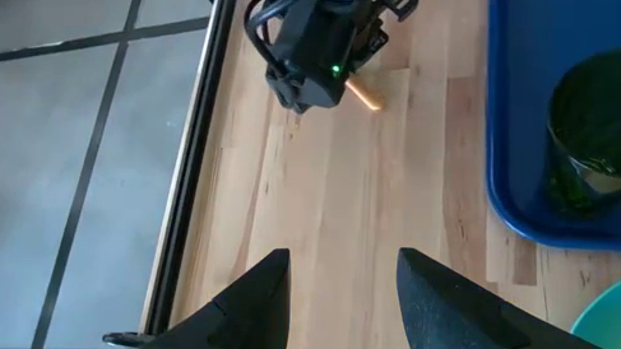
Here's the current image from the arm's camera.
Query: Which is closer to where the photo was taken from, the spot at column 429, row 88 or the spot at column 508, row 200? Tell me briefly.
Result: Going with the spot at column 508, row 200.
Query: Which is closer to where the photo was taken from, the spot at column 246, row 79 or the spot at column 21, row 178? Tell me briefly.
Result: Going with the spot at column 246, row 79.
Query: Which is closer to where the photo was taken from, the spot at column 293, row 31 or the spot at column 334, row 327? Tell me briefly.
Result: Going with the spot at column 293, row 31.
Query: How far into the scene is the spot at column 0, row 101, counting from the camera? I need it in mm. Answer in a sentence.
Result: It's about 2425 mm away.
Query: In the actual world, the spot at column 21, row 178 is how far from the spot at column 293, row 31? I need it in mm. Tell me briefly.
Result: Estimated: 2337 mm.
